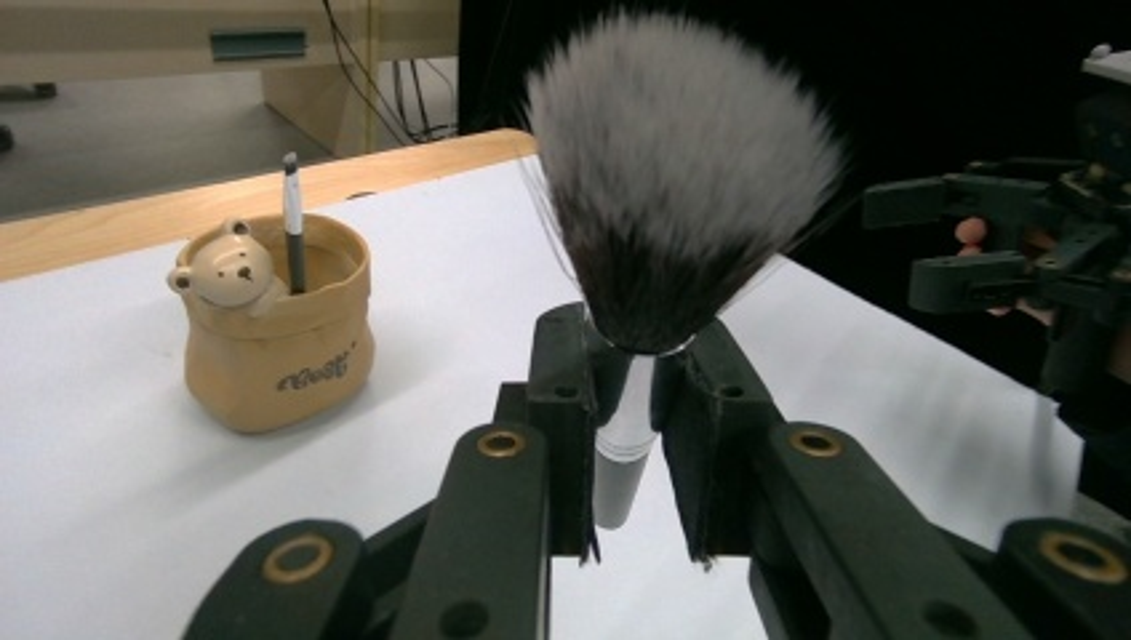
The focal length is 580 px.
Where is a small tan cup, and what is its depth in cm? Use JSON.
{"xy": [281, 348], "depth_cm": 24.4}
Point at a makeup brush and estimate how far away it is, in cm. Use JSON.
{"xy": [689, 153], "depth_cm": 6.6}
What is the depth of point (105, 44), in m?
1.13
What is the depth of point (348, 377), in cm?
28.3
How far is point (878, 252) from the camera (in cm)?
102.1
